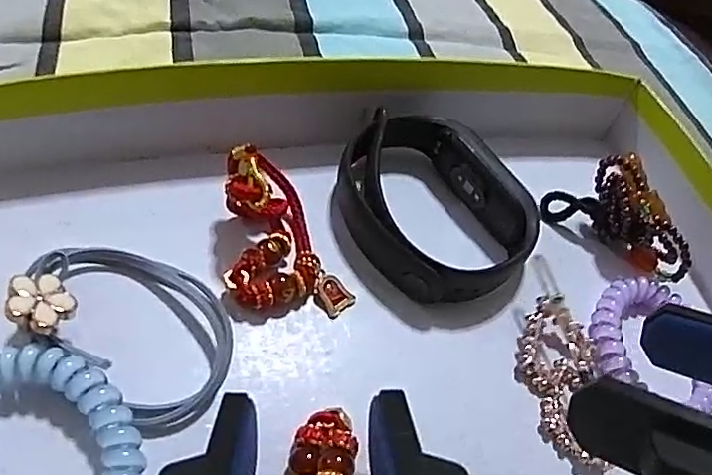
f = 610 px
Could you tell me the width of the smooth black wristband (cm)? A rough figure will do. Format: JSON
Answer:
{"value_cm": 6}
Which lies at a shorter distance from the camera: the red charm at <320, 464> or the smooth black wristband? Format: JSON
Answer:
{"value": "red charm"}
